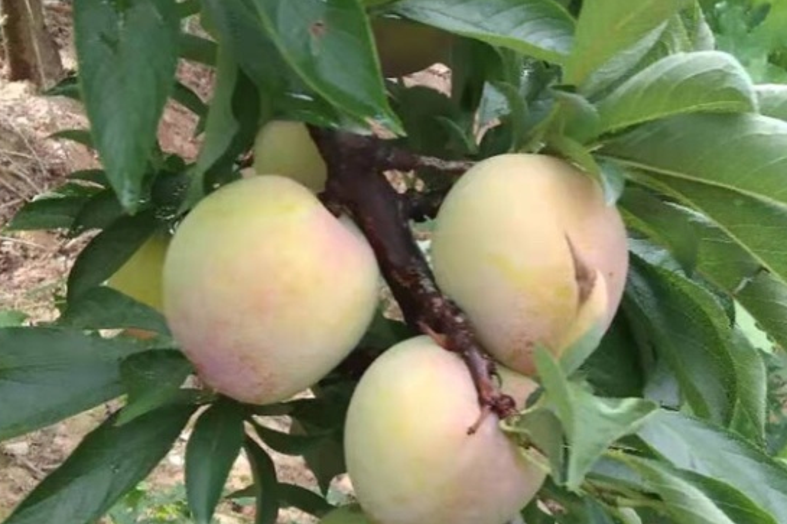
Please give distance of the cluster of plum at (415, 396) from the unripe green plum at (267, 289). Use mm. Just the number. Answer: 43
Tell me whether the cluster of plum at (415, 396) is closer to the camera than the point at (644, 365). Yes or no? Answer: Yes
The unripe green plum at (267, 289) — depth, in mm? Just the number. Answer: 370
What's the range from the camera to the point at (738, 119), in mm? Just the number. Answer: 382
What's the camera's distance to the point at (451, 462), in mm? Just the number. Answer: 369
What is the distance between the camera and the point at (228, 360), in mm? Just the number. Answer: 385
